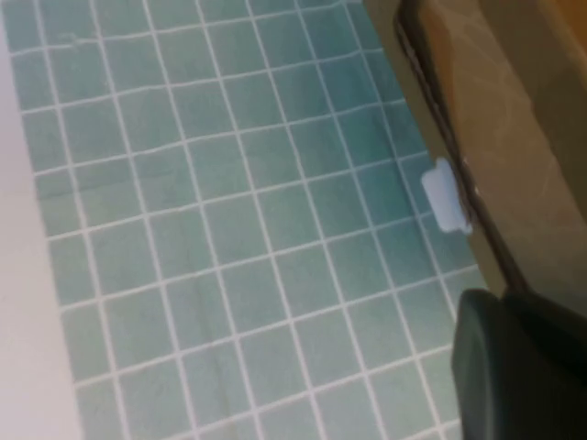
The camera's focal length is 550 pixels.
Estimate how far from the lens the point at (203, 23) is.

45.4 cm

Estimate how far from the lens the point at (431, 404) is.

39.9 cm

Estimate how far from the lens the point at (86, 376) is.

35.6 cm

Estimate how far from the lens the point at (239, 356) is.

37.9 cm

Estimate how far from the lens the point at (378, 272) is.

42.2 cm

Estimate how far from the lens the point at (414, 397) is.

39.8 cm

